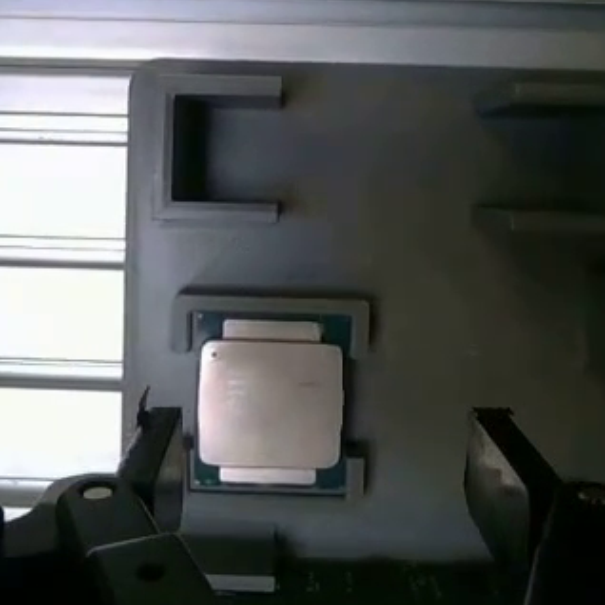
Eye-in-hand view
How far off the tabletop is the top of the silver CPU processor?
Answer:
2.2 centimetres.
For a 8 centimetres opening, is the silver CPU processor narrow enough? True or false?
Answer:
True.
